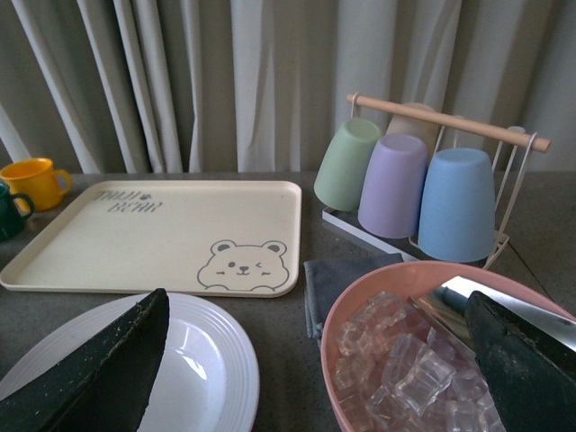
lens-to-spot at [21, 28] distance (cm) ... 57.5
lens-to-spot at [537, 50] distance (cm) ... 57.9
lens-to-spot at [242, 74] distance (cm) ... 56.8
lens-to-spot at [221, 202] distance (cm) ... 60.3
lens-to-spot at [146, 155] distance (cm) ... 69.6
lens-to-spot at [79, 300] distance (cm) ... 42.3
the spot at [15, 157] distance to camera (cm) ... 68.9
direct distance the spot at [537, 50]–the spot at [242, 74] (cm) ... 48.2
